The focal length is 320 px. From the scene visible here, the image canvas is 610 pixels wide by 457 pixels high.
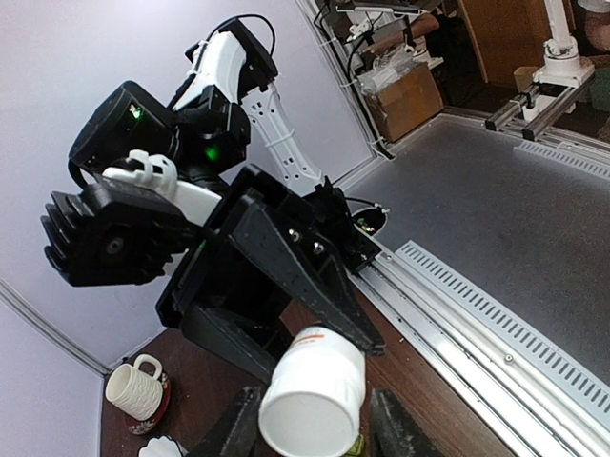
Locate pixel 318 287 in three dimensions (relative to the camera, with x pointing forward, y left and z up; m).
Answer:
(0.128, -0.002, -0.019)

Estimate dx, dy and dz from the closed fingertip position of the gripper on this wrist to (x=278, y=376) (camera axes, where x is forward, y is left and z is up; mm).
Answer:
(1, 12, 10)

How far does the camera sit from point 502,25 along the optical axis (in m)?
1.938

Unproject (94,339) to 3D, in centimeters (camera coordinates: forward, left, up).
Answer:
(74.1, 62.6, -28.8)

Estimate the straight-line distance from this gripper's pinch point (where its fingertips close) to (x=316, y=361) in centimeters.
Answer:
1.5

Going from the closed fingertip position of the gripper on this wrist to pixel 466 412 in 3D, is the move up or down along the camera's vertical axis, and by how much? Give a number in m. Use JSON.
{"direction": "down", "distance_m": 0.152}

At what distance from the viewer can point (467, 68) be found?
2.897 metres

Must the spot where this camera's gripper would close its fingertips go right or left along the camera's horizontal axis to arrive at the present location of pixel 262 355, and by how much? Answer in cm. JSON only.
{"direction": "left", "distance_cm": 2.4}

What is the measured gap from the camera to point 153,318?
31.23 inches

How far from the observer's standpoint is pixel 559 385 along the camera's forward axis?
0.268m

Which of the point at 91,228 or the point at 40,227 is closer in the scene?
the point at 91,228

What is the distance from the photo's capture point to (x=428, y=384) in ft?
1.192

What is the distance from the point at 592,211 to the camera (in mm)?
385

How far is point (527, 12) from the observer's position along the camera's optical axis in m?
1.651

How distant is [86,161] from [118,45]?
1.863 ft

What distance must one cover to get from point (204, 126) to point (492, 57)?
10.175ft

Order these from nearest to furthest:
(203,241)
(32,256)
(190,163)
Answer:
(203,241)
(190,163)
(32,256)

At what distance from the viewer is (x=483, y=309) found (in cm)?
39.3

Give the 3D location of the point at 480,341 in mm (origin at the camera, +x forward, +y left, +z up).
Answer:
(365, -217, -133)

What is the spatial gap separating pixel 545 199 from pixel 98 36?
0.919 meters

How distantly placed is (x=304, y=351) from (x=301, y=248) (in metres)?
0.064

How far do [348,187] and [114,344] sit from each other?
79.2 cm

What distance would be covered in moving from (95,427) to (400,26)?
1.295 metres

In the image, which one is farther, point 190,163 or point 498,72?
point 498,72

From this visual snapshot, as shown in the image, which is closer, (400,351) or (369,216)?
(400,351)

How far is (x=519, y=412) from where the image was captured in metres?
0.275

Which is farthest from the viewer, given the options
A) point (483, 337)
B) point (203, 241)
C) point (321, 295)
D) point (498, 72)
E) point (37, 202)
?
point (498, 72)
